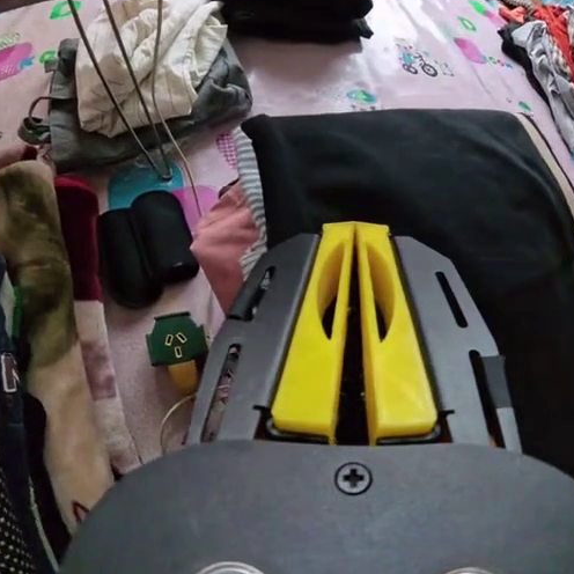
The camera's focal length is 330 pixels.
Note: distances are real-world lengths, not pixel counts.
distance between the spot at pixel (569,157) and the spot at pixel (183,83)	131.6 cm
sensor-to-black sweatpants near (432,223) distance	19.7 cm
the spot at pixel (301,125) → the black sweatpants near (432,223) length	11.4 cm
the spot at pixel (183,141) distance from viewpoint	56.5 cm
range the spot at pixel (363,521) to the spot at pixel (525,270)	23.1 cm
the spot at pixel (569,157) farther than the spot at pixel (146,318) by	35.5 cm
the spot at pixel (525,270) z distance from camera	20.1 cm
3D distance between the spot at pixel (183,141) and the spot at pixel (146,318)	32.6 cm
